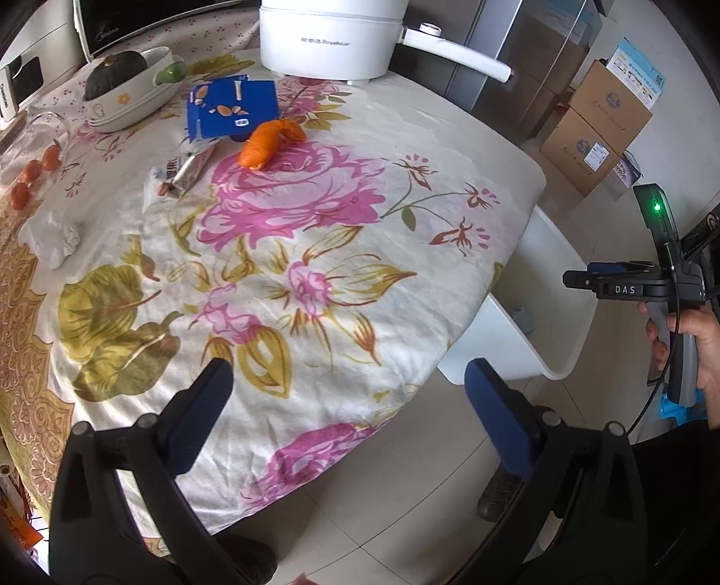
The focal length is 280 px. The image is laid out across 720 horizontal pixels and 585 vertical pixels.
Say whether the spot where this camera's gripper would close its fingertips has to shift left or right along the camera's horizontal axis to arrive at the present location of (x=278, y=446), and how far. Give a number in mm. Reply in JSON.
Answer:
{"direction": "left", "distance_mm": 42}

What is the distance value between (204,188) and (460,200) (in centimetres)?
24.3

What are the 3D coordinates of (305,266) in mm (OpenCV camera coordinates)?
(-30, -12, 197)

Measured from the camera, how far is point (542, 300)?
1.368 feet

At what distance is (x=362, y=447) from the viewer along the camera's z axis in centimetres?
41.5

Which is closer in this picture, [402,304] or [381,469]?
[402,304]

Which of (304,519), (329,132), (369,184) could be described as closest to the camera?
(369,184)

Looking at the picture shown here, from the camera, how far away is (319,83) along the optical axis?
0.32 meters

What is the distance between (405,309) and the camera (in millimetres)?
188

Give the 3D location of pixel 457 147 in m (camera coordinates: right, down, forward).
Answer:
(0.137, -0.170, 0.297)

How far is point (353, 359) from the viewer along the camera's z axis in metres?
0.17

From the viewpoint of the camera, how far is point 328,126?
0.28m

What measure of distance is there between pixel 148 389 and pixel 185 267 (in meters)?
0.10

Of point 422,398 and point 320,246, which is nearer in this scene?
point 320,246

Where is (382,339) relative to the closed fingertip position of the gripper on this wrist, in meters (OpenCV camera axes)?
(0.023, 0.002, 0.048)

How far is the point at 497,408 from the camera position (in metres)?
0.08

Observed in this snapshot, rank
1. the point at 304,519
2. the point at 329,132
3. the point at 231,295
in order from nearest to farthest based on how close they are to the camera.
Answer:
the point at 231,295 → the point at 329,132 → the point at 304,519

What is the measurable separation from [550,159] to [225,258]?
4.590ft

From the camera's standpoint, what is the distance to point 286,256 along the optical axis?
0.20 m

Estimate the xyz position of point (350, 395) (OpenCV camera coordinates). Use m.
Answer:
(0.002, 0.071, 0.165)

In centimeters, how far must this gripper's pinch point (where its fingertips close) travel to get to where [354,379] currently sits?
4.8

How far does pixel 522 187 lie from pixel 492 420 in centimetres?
31.6

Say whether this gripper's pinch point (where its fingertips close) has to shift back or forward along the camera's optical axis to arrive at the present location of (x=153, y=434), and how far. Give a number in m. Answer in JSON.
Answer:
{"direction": "back", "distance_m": 0.074}

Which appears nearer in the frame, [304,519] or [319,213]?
[319,213]

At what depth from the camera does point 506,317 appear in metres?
0.26

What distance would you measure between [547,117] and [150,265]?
1452 mm

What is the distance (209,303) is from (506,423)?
0.18 metres
